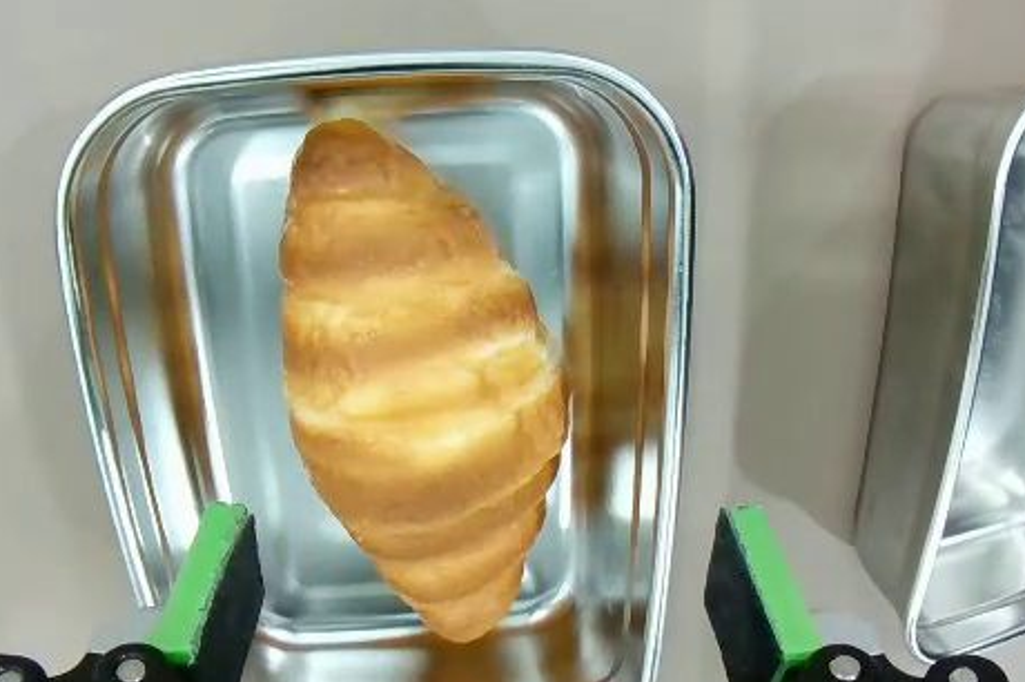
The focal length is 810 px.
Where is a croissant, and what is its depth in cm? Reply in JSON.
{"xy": [422, 375], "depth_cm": 17.5}
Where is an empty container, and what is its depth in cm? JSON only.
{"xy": [1019, 415], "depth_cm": 26.0}
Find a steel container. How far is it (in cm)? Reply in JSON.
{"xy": [92, 384], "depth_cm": 15.5}
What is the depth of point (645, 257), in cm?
18.0
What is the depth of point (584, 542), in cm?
23.0
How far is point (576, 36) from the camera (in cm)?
20.1
